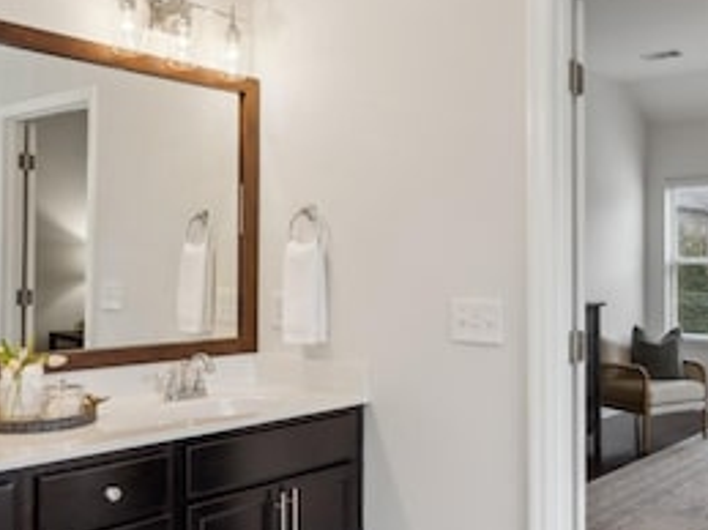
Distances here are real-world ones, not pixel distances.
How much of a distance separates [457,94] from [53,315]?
133cm

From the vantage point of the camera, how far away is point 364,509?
2.66 m

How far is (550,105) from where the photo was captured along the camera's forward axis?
2226mm

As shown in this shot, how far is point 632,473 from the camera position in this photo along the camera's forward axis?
4842 millimetres

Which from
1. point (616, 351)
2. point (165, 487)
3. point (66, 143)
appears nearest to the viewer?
point (165, 487)

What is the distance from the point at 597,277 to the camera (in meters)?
6.28

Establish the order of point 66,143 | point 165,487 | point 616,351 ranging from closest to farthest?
point 165,487 < point 66,143 < point 616,351

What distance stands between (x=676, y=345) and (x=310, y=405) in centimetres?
438

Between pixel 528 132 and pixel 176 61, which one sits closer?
pixel 528 132

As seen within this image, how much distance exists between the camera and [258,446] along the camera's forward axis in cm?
231

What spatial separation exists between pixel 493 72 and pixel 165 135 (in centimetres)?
107

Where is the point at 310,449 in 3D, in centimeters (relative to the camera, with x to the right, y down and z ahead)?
(-13, 55, 247)

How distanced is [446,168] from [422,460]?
877 millimetres

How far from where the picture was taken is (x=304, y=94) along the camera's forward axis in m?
2.85

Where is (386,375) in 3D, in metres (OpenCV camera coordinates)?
(0.11, 0.35, 2.62)

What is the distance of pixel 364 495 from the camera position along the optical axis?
2.67 m

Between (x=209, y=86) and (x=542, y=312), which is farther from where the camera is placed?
(x=209, y=86)

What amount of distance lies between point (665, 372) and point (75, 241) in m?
4.72

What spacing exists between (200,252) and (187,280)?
104mm

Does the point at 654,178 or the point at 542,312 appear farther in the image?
the point at 654,178

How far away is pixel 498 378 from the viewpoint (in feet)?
7.65

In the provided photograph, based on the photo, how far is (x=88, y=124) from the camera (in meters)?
2.56

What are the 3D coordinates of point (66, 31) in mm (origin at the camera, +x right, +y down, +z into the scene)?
(-828, -674, 2495)
